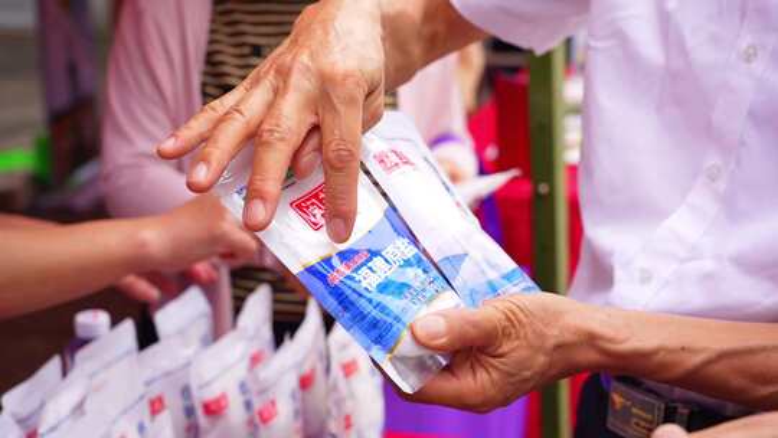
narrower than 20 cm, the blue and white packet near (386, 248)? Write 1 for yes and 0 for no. 1
